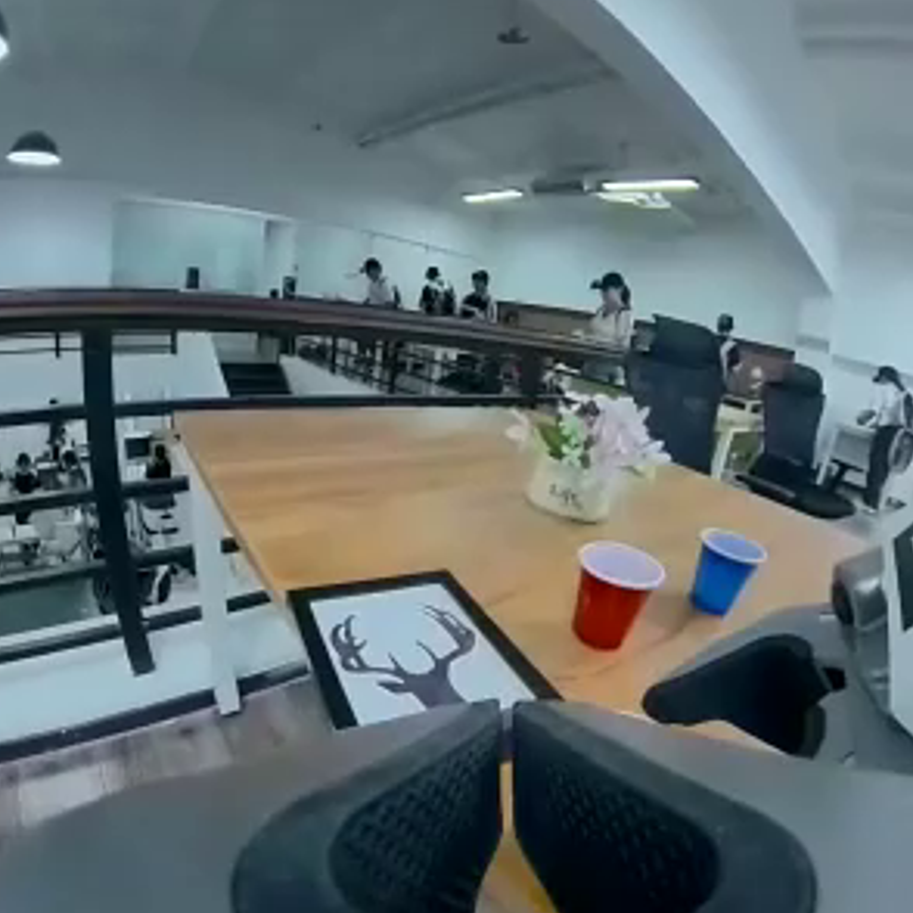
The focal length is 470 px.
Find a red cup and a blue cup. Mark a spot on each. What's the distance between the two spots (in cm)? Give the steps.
Red cup: at (604, 616), depth: about 38.6 cm
Blue cup: at (728, 560), depth: about 45.8 cm
Gap in the image plane: about 15.3 cm
Depth gap = 45.8 - 38.6 = 7.2 cm
Distance = sqrt(gap in the image plane^2 + depth gap^2) = sqrt(15.3^2 + 7.2^2) = 16.9 cm
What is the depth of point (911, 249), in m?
3.71
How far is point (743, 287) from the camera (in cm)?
493.7
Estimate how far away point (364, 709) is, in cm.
27.8
